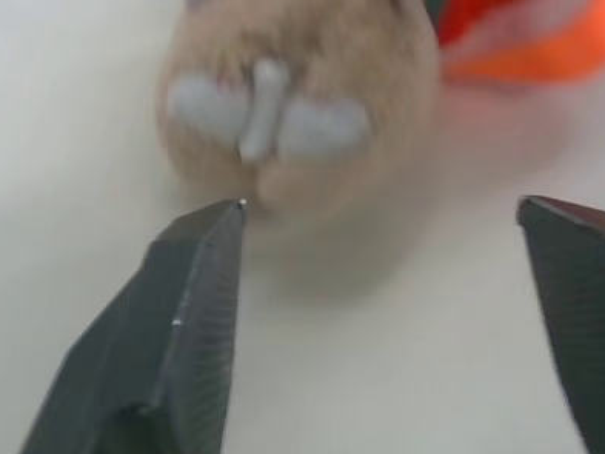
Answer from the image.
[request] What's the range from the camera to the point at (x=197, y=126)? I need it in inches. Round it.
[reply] 6in
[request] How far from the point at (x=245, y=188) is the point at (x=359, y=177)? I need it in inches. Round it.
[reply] 1in
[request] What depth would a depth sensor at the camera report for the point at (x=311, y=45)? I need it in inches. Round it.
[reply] 5in
